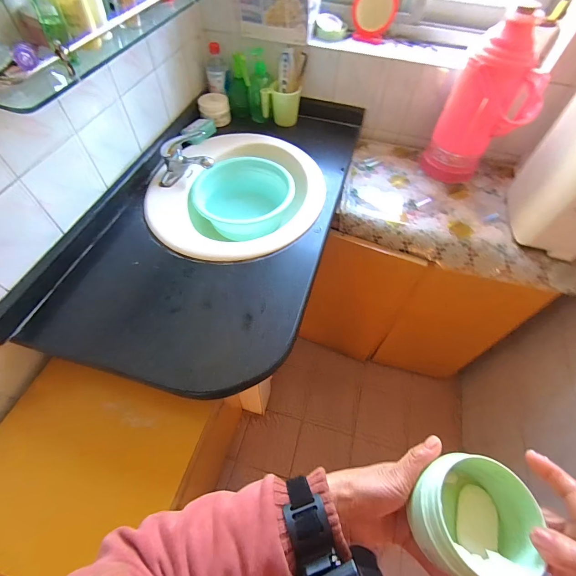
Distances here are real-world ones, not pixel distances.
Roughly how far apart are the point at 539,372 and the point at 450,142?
666mm

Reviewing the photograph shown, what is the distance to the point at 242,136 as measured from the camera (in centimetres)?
88.4

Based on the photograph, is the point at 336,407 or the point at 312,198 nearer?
the point at 312,198

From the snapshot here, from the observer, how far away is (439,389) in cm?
118.9

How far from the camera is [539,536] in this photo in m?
0.225

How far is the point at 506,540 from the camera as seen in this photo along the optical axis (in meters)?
0.256

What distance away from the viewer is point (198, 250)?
681 millimetres

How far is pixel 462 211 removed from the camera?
0.804 meters

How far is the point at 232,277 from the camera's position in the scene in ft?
2.144

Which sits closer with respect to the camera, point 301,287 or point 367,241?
point 301,287

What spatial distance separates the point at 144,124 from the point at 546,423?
1272 mm

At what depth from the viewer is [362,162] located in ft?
2.993

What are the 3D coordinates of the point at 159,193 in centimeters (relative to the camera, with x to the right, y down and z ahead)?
(-31.8, -23.3, 76.4)

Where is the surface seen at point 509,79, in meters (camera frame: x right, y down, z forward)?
(0.465, -0.436, 0.648)

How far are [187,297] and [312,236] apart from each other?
0.310 m

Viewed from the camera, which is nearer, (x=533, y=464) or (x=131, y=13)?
(x=533, y=464)

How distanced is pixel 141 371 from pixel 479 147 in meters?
0.938

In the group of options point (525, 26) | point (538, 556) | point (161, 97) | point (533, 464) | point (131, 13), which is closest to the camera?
point (538, 556)

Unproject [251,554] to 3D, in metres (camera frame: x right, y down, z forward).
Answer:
(-0.030, 0.218, 0.253)

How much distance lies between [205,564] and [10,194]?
60.8cm

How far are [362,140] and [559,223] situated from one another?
0.577 metres

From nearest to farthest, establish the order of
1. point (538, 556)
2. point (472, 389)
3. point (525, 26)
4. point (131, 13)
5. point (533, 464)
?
point (538, 556)
point (533, 464)
point (131, 13)
point (525, 26)
point (472, 389)

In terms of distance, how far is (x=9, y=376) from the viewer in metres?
0.582
